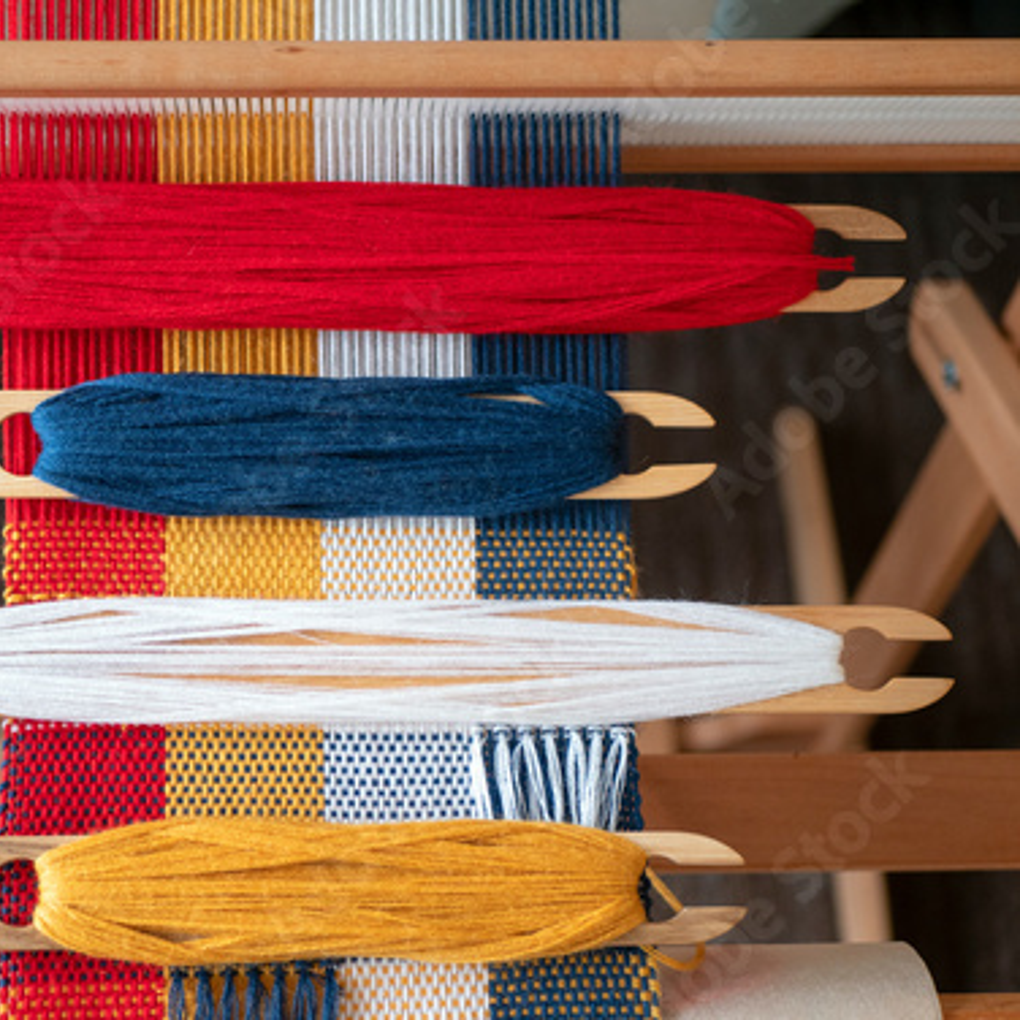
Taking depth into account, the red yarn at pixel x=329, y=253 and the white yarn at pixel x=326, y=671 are 4.9in apart.
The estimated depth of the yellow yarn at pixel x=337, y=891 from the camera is 22.7in.
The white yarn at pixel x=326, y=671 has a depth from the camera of 23.6in.
